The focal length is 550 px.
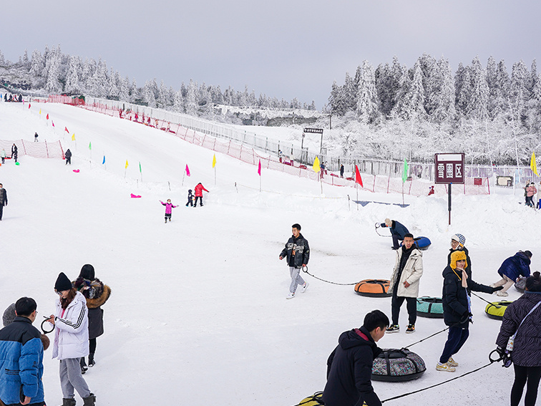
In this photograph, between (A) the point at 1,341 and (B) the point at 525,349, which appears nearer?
(A) the point at 1,341

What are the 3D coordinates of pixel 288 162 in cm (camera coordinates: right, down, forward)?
(174, -400, 5663)

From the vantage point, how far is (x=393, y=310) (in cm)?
1065

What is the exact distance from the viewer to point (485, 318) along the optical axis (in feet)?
38.8

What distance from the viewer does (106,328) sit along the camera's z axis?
11.0m

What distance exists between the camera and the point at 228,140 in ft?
233

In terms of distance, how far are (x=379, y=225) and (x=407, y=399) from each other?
15.2 meters

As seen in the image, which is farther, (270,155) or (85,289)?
(270,155)

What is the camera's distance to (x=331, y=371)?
4895 millimetres

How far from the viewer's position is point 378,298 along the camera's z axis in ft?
44.3

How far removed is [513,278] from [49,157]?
3710 cm

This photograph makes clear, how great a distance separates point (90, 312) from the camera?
327 inches

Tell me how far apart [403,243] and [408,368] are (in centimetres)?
274

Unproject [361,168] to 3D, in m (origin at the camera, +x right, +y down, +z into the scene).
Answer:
(9.54, -3.57, 60.10)

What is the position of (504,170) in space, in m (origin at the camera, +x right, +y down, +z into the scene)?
(19.37, -2.60, 48.37)

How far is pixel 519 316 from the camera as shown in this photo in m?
6.37

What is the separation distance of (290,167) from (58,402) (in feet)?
141

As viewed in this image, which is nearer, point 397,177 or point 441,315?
point 441,315

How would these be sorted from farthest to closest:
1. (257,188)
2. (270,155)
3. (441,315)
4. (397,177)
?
(270,155) > (397,177) > (257,188) > (441,315)

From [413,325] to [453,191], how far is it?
2854cm

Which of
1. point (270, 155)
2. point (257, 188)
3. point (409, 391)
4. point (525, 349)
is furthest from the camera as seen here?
point (270, 155)

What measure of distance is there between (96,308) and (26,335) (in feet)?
11.8

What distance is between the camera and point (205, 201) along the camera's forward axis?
30180 millimetres
